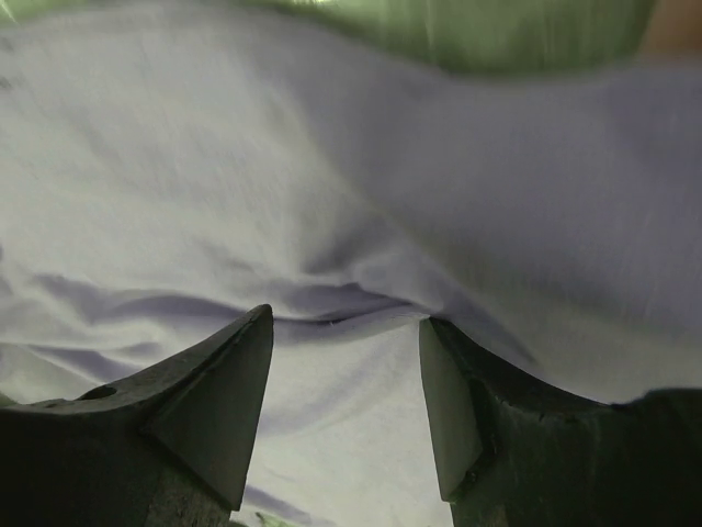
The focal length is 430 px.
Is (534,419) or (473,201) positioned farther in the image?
(473,201)

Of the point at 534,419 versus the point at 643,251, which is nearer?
the point at 534,419

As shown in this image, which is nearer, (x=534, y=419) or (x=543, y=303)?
(x=534, y=419)

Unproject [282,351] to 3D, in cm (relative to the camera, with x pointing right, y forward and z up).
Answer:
(-3.6, 20.4, -4.3)

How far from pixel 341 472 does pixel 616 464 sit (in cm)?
25.7

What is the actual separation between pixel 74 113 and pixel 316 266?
10.6 centimetres

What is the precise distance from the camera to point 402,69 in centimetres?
10.9

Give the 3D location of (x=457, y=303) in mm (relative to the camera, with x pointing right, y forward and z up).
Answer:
(34, 147, -14)

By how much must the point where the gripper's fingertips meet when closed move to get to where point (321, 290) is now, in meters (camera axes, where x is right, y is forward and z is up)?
(-0.009, 0.018, 0.007)

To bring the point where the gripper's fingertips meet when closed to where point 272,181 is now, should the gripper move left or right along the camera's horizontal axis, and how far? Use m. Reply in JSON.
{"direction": "left", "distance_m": 0.025}

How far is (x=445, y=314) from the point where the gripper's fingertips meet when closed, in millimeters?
35

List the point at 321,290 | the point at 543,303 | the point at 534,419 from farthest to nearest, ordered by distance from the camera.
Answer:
1. the point at 321,290
2. the point at 543,303
3. the point at 534,419

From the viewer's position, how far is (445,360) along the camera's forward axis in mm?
102

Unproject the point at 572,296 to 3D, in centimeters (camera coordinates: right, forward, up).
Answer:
(6.4, 13.0, -1.1)

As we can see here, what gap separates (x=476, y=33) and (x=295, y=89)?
0.177 feet

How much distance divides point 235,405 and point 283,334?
8.9 cm

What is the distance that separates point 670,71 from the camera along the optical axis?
7.8 cm

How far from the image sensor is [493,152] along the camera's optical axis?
0.364 ft

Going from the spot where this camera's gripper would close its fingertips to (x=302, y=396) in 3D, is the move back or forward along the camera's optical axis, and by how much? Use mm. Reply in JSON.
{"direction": "forward", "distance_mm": 76}

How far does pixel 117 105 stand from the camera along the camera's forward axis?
0.496 feet

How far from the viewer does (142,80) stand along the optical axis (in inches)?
5.57

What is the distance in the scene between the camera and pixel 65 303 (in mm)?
255

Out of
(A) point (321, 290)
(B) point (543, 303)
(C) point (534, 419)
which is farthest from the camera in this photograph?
(A) point (321, 290)

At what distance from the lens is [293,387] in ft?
0.724

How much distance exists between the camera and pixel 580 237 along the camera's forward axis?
0.116 meters

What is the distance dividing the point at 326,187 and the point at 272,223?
1.17 inches
